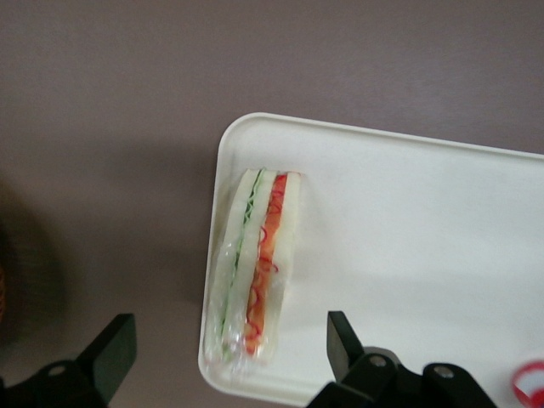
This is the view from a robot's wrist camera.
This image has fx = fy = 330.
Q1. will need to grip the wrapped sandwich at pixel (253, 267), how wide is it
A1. 0.055 m

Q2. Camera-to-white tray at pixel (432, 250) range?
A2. 0.283 m

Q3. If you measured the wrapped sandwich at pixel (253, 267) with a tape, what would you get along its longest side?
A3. 0.149 m

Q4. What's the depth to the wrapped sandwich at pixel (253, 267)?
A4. 0.233 m

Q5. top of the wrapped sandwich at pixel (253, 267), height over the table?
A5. 0.103 m

